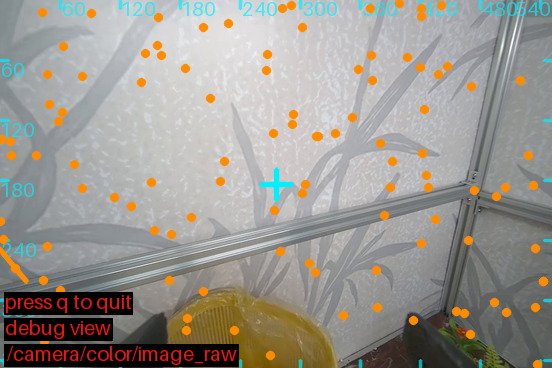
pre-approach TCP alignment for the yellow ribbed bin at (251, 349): Left 5.4 centimeters, down 32.1 centimeters
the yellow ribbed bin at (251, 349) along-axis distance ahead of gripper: 19.4 centimeters
